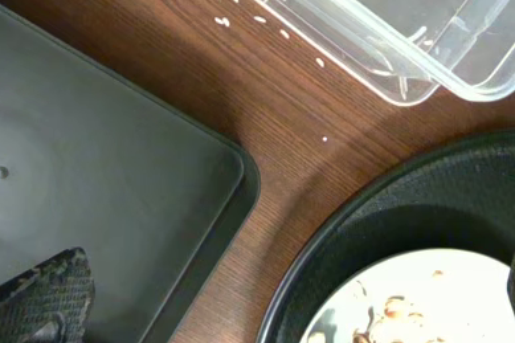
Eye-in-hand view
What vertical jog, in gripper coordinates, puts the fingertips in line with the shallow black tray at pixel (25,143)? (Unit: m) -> 0.054 m down.
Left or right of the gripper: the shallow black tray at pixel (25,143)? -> Left.
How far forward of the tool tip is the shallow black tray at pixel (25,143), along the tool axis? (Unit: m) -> 0.151 m.
